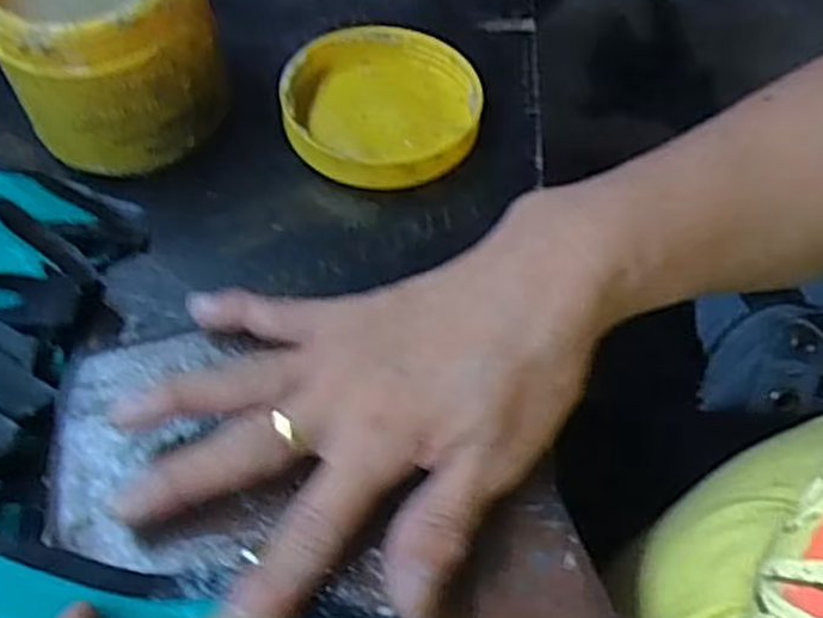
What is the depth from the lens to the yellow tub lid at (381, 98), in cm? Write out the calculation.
Opposite edges: (278, 103), (484, 103)
Actual size across the line of sight ≈ 10.0 cm
Apparent size = 484 - 278 = 206 px
Focal length ≈ 860 px
Distance = focal length · actual size / apparent size = 860 · 10.0 / 206 = 41.7 cm
